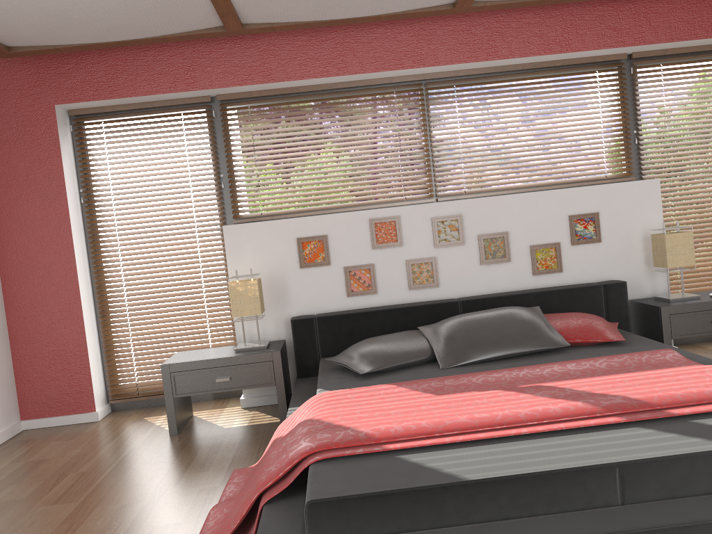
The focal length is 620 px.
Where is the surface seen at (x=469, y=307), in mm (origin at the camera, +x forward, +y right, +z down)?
(3895, 718, 257)

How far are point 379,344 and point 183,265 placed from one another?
166cm

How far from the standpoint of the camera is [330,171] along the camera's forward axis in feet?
14.0

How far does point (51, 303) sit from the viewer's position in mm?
4077

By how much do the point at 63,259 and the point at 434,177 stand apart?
2.56 m

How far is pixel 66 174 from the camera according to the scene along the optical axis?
4071 millimetres

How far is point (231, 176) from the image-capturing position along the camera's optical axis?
4.26 meters

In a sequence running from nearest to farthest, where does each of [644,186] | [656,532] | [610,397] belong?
[656,532] < [610,397] < [644,186]

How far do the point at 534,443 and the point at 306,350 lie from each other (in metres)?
2.05

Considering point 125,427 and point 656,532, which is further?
point 125,427

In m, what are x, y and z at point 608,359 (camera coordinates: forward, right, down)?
(2.85, 1.17, 0.43)

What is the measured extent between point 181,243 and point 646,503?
131 inches

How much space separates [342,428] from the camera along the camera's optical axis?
2233mm

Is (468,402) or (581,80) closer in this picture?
(468,402)

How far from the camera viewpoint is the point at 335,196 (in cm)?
429

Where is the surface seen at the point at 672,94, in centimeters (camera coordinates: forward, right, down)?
(434, 222, -121)

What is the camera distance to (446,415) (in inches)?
88.6

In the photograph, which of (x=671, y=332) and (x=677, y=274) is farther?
(x=677, y=274)

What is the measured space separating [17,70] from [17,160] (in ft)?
1.91

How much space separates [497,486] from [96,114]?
3.69 m

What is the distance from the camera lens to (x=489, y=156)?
4377mm

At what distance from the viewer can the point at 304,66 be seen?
4062mm

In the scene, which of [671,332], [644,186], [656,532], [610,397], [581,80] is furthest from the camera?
[581,80]
